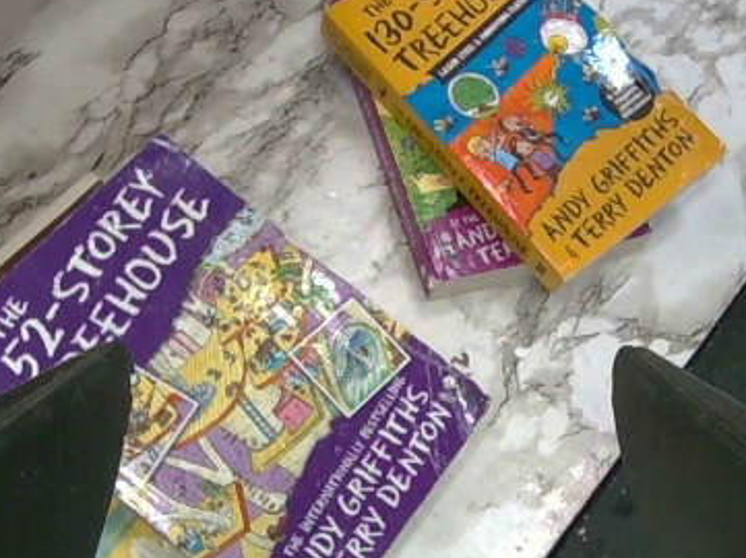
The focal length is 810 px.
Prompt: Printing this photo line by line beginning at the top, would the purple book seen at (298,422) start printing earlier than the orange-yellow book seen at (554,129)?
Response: no

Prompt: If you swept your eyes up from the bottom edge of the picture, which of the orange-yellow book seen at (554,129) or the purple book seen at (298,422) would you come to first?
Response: the purple book

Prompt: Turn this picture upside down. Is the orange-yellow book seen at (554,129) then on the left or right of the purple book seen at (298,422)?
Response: left

